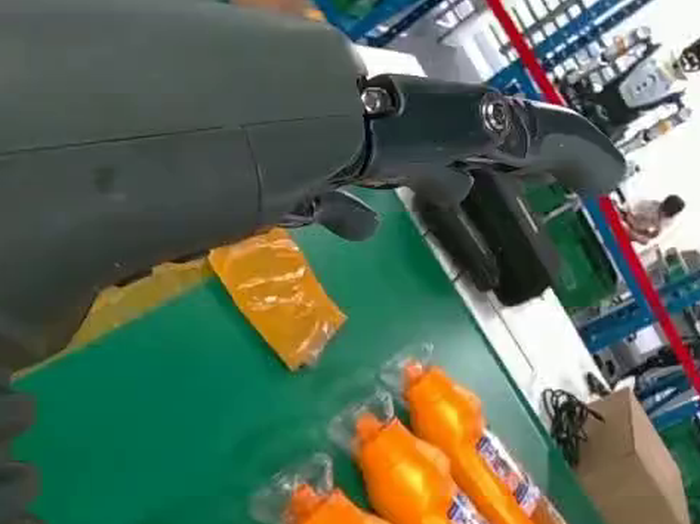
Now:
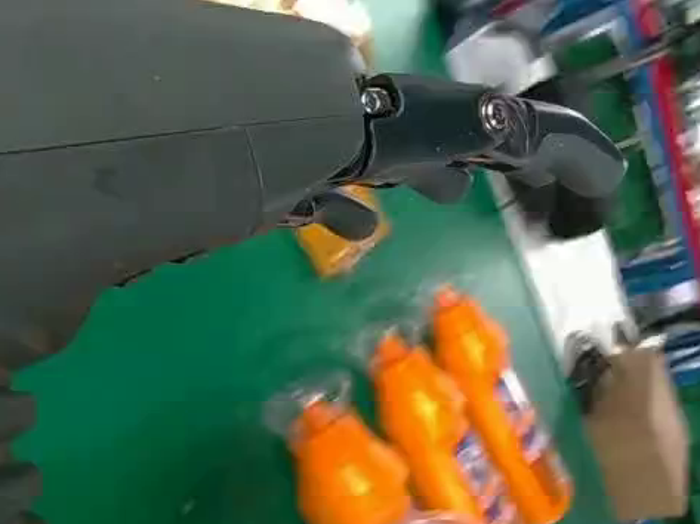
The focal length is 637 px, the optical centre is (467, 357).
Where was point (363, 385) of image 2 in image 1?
[346, 466]
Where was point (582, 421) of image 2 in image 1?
[572, 471]
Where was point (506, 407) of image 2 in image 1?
[493, 464]
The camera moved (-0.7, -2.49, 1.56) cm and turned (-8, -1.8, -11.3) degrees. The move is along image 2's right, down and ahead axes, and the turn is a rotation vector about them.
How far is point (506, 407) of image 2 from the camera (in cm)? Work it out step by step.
In image 1: (493, 464)
Lens distortion: small
Corrected for the turn = (493, 464) rotated by (8, 1.8, 11.3) degrees = (500, 380)
Disparity in y = 380 - 407 = -27 px
Pixels from centre = 380 - 357 = 23 px
Depth = (focal length * move down - pixels from centre * move ahead) / disparity = (637 * (-2.49) - 23 * 1.56) / (-27) = (-1586.13 - 35.88) / (-27) = -1622.01 / (-27) = 60.1 cm
